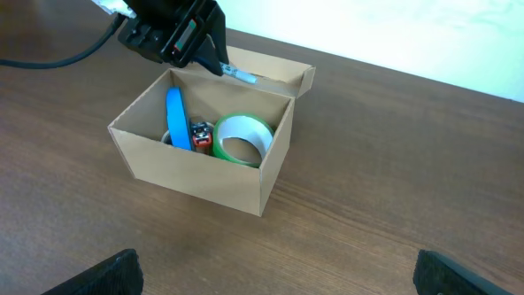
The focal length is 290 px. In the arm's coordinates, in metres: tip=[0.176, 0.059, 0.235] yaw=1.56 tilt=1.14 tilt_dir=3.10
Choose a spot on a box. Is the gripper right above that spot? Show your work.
Box: at (231, 184)
Going straight down, the gripper lands: below the image
Offset right in the image ≈ -0.047 m
Offset up in the image ≈ 0.162 m
Image right, in the arm's axes = (cos(yaw), sin(yaw)) = (cos(1.56), sin(1.56)) = (0.011, 1.000)
Image up, in the arm's axes = (-sin(yaw), cos(yaw)) = (-1.000, 0.011)
Move = offset right * image right + offset up * image up = -0.047 * (0.011, 1.000) + 0.162 * (-1.000, 0.011) = (-0.163, -0.045) m
Target = tip + move = (0.176, 0.059) + (-0.163, -0.045) = (0.013, 0.014) m
Distance to move = sqrt((-0.163)^2 + (-0.045)^2) = 0.169 m
Lined up (within 0.02 m)? 0.169 >= 0.02, so no
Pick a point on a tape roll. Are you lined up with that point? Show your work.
Tape roll: at (241, 125)
Going straight down, the gripper lands: below the image
Offset right in the image ≈ -0.047 m
Offset up in the image ≈ 0.274 m
Image right, in the arm's axes = (cos(yaw), sin(yaw)) = (cos(1.56), sin(1.56)) = (0.011, 1.000)
Image up, in the arm's axes = (-sin(yaw), cos(yaw)) = (-1.000, 0.011)
Move = offset right * image right + offset up * image up = -0.047 * (0.011, 1.000) + 0.274 * (-1.000, 0.011) = (-0.275, -0.044) m
Target = tip + move = (0.176, 0.059) + (-0.275, -0.044) = (-0.099, 0.015) m
Distance to move = sqrt((-0.275)^2 + (-0.044)^2) = 0.278 m
Lined up (within 0.02 m)? 0.278 >= 0.02, so no
